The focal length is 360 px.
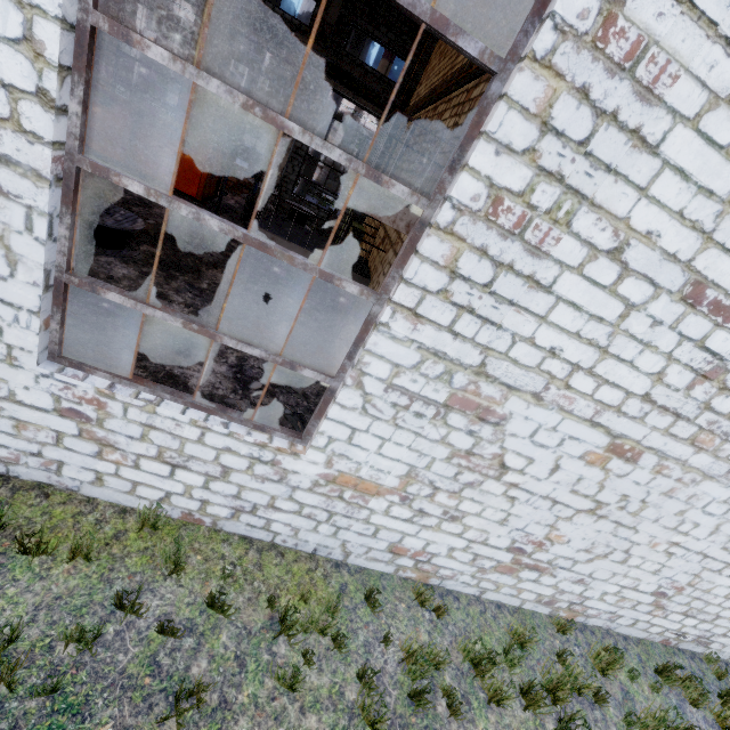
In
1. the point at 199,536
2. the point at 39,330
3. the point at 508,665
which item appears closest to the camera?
the point at 39,330

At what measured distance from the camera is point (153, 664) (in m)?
3.67

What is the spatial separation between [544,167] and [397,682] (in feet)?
19.3

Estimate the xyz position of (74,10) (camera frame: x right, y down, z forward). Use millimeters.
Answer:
(-1976, -2411, 2484)

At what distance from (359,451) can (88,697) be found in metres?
3.32

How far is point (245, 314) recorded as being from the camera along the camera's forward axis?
9.51 meters

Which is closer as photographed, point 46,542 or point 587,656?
point 46,542

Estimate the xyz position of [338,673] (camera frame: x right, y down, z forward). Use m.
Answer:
(-0.32, 3.67, 4.34)

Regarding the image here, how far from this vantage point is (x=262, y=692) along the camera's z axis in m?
3.88

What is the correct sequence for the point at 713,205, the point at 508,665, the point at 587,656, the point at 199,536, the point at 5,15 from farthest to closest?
the point at 587,656, the point at 508,665, the point at 199,536, the point at 713,205, the point at 5,15

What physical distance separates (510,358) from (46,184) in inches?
173

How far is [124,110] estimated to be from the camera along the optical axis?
14055 millimetres

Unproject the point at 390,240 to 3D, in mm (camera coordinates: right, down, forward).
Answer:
(622, -3029, 8852)

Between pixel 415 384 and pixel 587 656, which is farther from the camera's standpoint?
pixel 587 656

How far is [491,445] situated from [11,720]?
506 centimetres

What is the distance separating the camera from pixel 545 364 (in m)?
3.90

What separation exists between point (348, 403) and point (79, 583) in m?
3.46

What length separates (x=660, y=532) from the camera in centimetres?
546

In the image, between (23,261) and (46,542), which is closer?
(23,261)

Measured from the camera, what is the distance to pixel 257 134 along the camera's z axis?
42938 mm

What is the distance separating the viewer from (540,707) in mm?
4953

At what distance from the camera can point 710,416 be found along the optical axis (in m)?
4.35

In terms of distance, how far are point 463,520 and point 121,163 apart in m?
17.8
